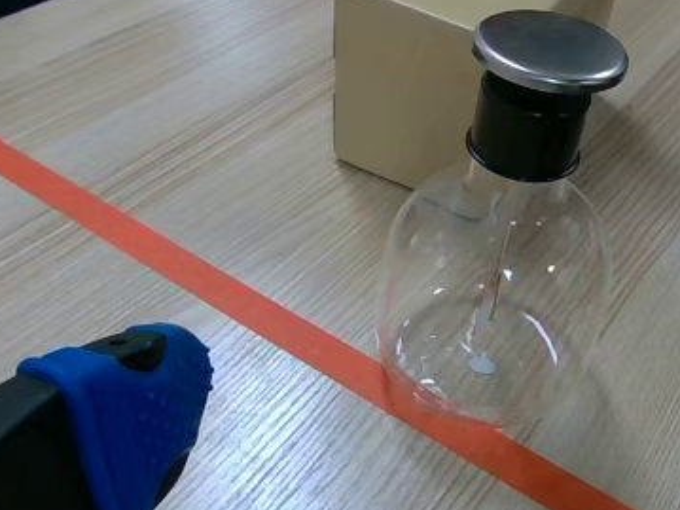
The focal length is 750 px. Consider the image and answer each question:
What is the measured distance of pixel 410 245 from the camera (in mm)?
286

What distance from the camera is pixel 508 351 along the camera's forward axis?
303 mm

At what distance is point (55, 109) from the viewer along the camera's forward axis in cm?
48.5

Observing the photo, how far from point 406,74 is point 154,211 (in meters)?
0.150

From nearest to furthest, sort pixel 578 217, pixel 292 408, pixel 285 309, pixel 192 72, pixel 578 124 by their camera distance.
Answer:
1. pixel 578 124
2. pixel 578 217
3. pixel 292 408
4. pixel 285 309
5. pixel 192 72

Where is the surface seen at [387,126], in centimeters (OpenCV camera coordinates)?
(2.6, -6.9, 41.1)

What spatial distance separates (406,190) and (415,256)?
0.148 metres

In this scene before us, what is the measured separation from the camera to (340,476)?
0.957 feet

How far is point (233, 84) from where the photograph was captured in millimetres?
506

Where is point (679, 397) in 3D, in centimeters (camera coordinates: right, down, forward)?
(15.2, 6.3, 31.5)

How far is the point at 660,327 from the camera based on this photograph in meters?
0.346

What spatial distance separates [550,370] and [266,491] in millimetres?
131

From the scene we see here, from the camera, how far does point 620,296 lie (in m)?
0.362

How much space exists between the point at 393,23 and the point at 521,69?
16.8 cm

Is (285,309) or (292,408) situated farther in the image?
(285,309)

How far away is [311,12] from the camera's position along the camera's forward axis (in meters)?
0.582

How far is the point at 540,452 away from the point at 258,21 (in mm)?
395

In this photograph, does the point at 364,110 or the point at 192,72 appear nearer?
the point at 364,110

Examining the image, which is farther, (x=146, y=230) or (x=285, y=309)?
(x=146, y=230)

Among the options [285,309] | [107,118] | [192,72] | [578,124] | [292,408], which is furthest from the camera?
[192,72]

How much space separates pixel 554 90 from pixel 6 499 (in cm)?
18.1

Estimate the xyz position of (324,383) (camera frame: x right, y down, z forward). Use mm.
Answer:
(-6, 56, 326)

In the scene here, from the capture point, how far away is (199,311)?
1.179 ft
